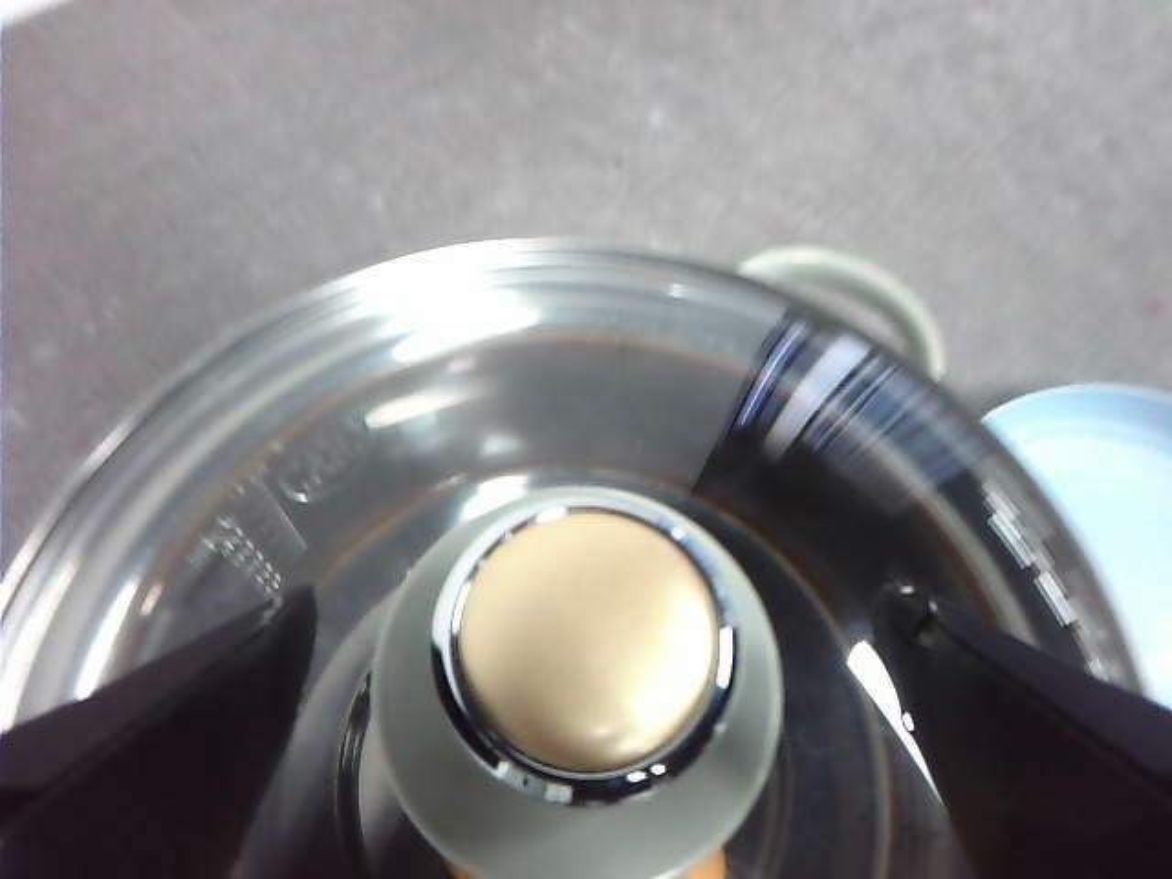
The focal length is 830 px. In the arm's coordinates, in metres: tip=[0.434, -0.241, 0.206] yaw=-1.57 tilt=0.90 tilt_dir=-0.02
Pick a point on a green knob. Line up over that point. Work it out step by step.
Green knob: pixel (583, 665)
Spot straight below the gripper: (599, 608)
Offset right in the image ~ -0.003 m
Offset up in the image ~ -0.009 m
Image right, in the arm's axes = (cos(yaw), sin(yaw)) = (cos(-1.57), sin(-1.57)) = (0.001, -1.000)
Image up, in the arm's axes = (-sin(yaw), cos(yaw)) = (1.000, 0.001)
Move = offset right * image right + offset up * image up = -0.003 * (0.001, -1.000) + (-0.009) * (1.000, 0.001) = (-0.009, 0.003) m
New position = tip + move = (0.434, -0.241) + (-0.009, 0.003) = (0.425, -0.238) m
Distance to move = sqrt((-0.009)**2 + 0.003**2) = 0.009 m
Lined up already (within 0.02 m)? 0.009 < 0.02, so yes
